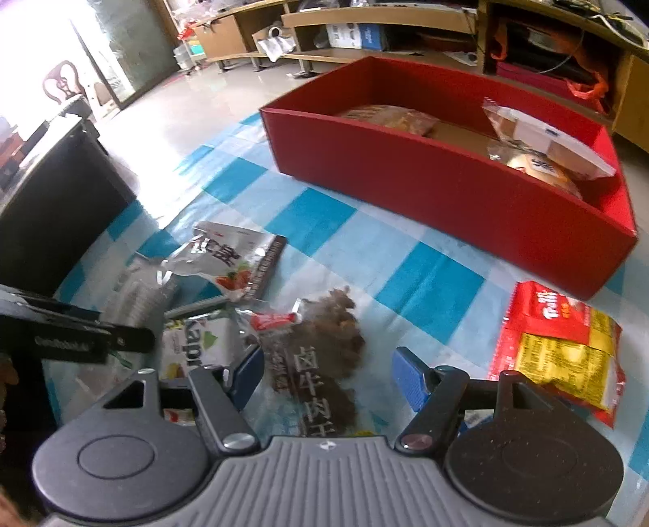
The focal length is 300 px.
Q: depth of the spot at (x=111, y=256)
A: approximately 10.9 in
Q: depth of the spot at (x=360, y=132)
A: approximately 7.0 in
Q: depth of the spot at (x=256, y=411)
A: approximately 6.6 in
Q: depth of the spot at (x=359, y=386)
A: approximately 6.5 in
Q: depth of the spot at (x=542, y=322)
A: approximately 5.6 in
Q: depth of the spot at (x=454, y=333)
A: approximately 6.7 in
